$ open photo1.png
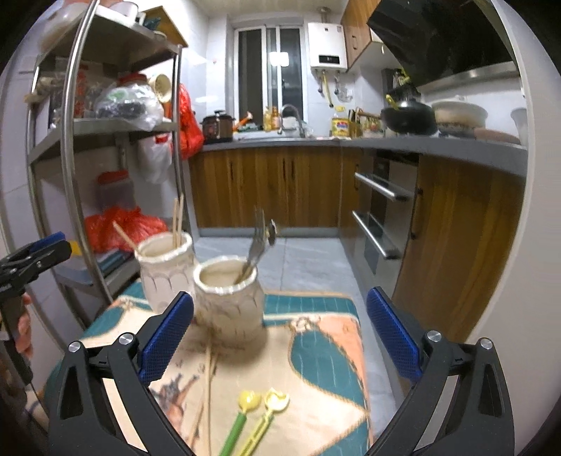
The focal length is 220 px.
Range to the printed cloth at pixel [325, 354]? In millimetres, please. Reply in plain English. In this image, the depth of the printed cloth at pixel [325, 354] is roughly 244 mm.
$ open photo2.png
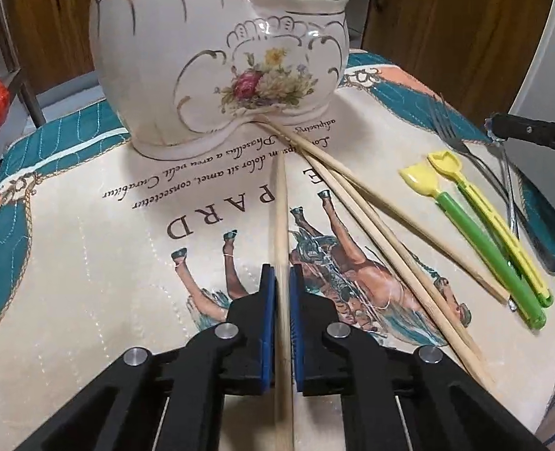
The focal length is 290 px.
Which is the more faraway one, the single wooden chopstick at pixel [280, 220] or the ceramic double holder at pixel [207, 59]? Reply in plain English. Comparing the ceramic double holder at pixel [207, 59] and the single wooden chopstick at pixel [280, 220], the more distant object is the single wooden chopstick.
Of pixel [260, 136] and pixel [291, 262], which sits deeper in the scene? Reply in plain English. Of pixel [260, 136] and pixel [291, 262], the one farther from the camera is pixel [260, 136].
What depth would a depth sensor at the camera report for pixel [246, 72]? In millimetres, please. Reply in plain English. The z-distance from the camera to pixel [246, 72] is 150 mm.
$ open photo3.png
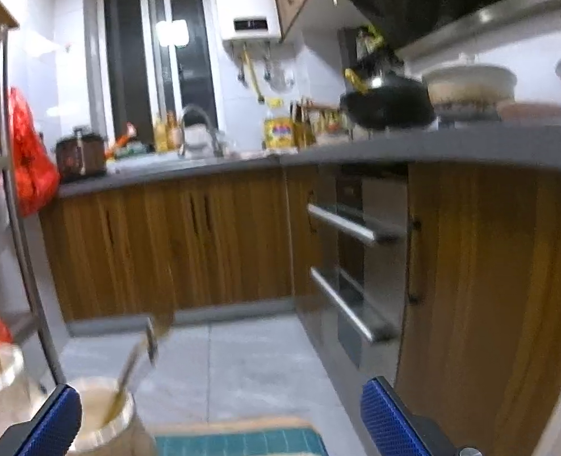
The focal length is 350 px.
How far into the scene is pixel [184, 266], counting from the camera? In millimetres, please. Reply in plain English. In this image, the depth of pixel [184, 266] is roughly 1595 mm.
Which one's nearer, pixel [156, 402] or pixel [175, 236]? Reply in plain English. Comparing pixel [156, 402] with pixel [175, 236], the nearer to the camera is pixel [156, 402].
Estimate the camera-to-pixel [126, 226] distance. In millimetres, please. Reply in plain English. Measured from the camera, pixel [126, 226] is 1513 mm away.
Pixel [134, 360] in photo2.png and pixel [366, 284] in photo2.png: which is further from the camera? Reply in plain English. Of pixel [134, 360] in photo2.png and pixel [366, 284] in photo2.png, the one sitting further away is pixel [366, 284] in photo2.png.
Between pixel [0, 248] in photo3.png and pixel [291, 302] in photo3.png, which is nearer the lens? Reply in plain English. Comparing pixel [291, 302] in photo3.png and pixel [0, 248] in photo3.png, the smaller distance from the camera belongs to pixel [0, 248] in photo3.png.
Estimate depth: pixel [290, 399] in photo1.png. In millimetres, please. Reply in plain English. Relative to the camera, pixel [290, 399] in photo1.png sits at a depth of 186 mm.
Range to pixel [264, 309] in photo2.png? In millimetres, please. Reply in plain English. Pixel [264, 309] in photo2.png appears at a camera distance of 95 mm.
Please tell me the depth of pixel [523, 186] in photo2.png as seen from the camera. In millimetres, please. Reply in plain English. In camera coordinates, pixel [523, 186] in photo2.png has a depth of 182 mm.
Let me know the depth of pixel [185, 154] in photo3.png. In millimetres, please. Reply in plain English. Pixel [185, 154] in photo3.png sits 1913 mm from the camera.
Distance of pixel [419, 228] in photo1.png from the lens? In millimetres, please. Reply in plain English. From where the picture was taken, pixel [419, 228] in photo1.png is about 514 mm away.
